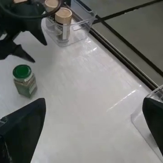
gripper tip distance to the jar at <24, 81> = 31.2 cm
